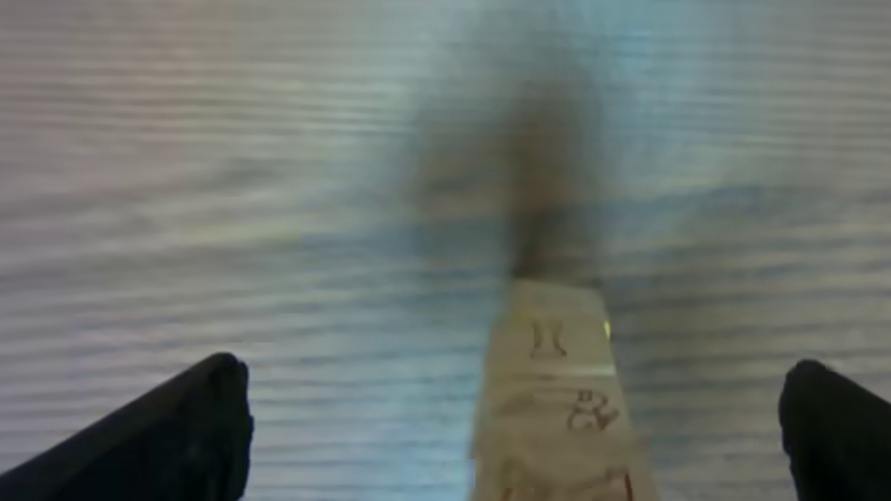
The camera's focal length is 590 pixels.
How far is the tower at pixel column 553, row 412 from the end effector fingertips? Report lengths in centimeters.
Approximately 2.4 cm.
